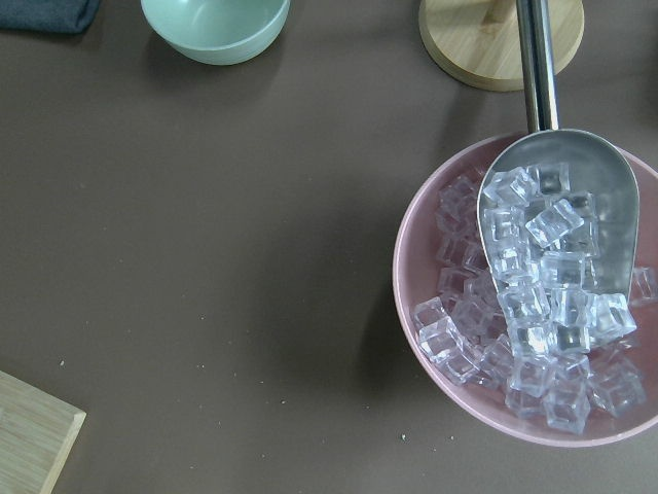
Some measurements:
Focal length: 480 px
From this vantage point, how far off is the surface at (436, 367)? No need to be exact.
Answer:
~31 cm
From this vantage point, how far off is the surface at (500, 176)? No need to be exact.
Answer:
~31 cm
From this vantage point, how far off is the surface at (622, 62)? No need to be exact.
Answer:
~43 cm
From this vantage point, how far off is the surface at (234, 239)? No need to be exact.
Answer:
~42 cm
